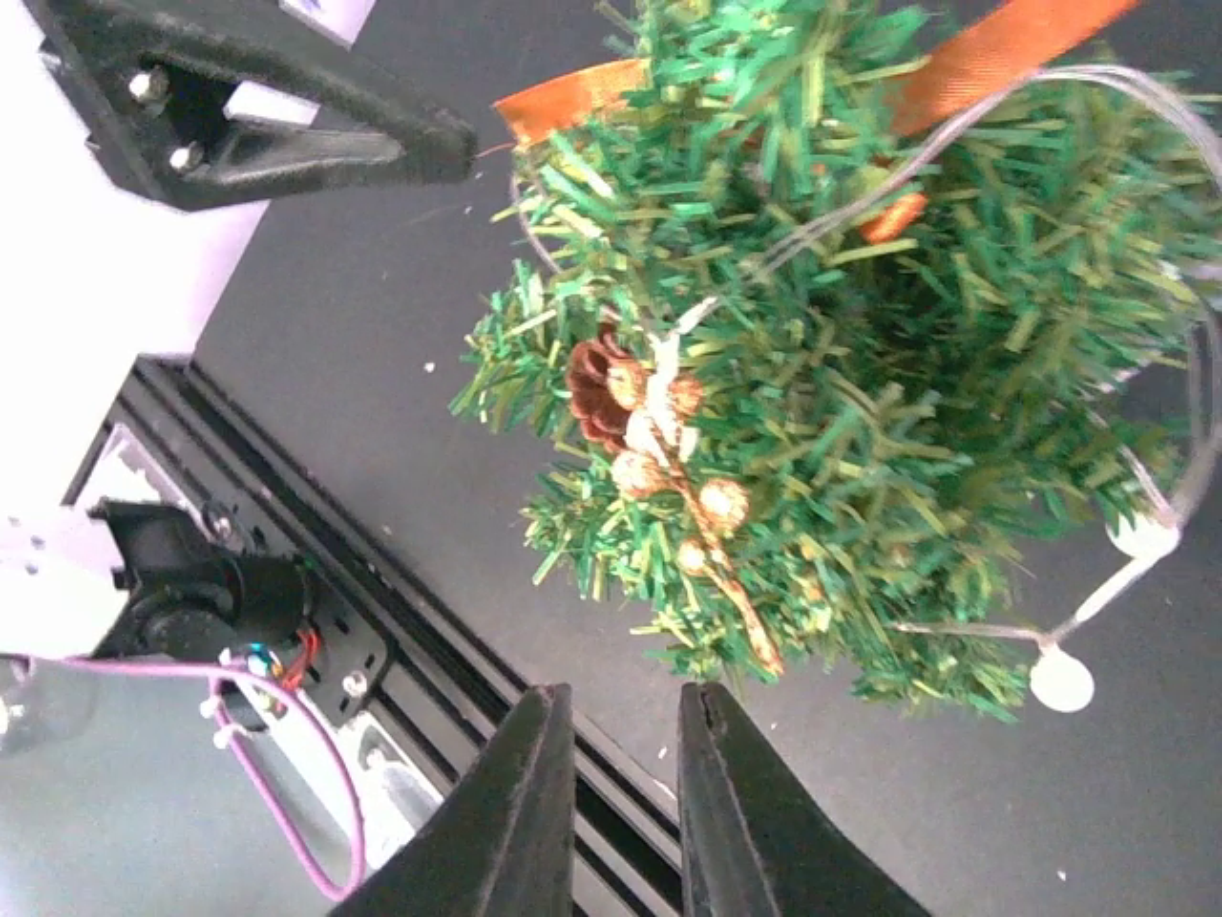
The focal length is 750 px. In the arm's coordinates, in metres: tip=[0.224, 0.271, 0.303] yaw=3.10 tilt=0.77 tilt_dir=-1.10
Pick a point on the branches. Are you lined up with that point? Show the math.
Branches: at (821, 383)
Spot straight below the gripper: (768, 676)
Gap right in the image ≈ 0.018 m
Gap up in the image ≈ 0.057 m
Image right, in the arm's axes = (cos(yaw), sin(yaw)) = (cos(3.10), sin(3.10)) = (-0.999, 0.042)
Image up, in the arm's axes = (-sin(yaw), cos(yaw)) = (-0.042, -0.999)
Move = gap right × image right + gap up × image up = 0.018 × (-0.999, 0.042) + 0.057 × (-0.042, -0.999) = (-0.020, -0.056) m
New position = tip + move = (0.224, 0.271) + (-0.020, -0.056) = (0.204, 0.215) m
Distance to move = √((-0.020)² + (-0.056)²) = 0.059 m
Lined up (within 0.02 m)? 0.059 ≥ 0.02, so no
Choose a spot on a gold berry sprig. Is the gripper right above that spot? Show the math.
Gold berry sprig: at (722, 505)
Spot straight below the gripper: (768, 676)
Gap right in the image ≈ 0.001 m
Gap up in the image ≈ 0.032 m
Image right, in the arm's axes = (cos(yaw), sin(yaw)) = (cos(3.10), sin(3.10)) = (-0.999, 0.042)
Image up, in the arm's axes = (-sin(yaw), cos(yaw)) = (-0.042, -0.999)
Move = gap right × image right + gap up × image up = 0.001 × (-0.999, 0.042) + 0.032 × (-0.042, -0.999) = (-0.002, -0.032) m
New position = tip + move = (0.224, 0.271) + (-0.002, -0.032) = (0.222, 0.239) m
Distance to move = √((-0.002)² + (-0.032)²) = 0.032 m
Lined up (within 0.02 m)? 0.032 ≥ 0.02, so no
